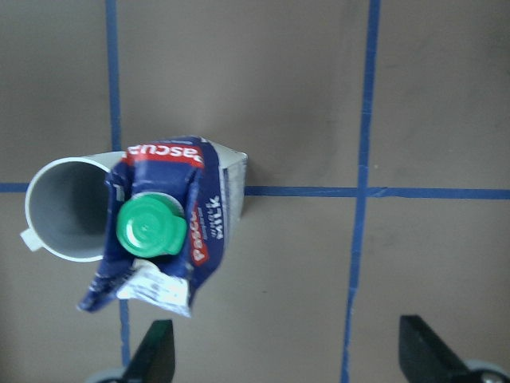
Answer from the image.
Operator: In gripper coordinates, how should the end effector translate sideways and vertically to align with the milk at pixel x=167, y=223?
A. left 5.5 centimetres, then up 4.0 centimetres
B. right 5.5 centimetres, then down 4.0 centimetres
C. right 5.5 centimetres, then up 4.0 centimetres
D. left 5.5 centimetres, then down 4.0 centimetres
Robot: A
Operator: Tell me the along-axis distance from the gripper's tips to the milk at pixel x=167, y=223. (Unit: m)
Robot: 0.022 metres
